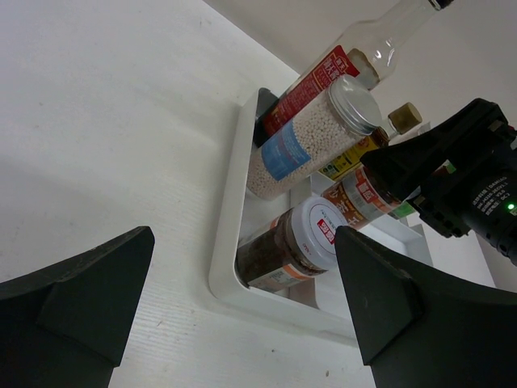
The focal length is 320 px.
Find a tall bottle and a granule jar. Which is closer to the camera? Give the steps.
Tall bottle: pixel (365, 52), depth ≈ 29.5 cm
Granule jar: pixel (343, 115), depth ≈ 26.7 cm
Depths: 26.7 < 29.5
Closer: granule jar
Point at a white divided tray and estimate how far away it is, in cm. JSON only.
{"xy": [315, 305], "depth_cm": 29.3}
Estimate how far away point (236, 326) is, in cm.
27.6
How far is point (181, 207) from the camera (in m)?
0.30
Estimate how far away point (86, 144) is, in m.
0.27
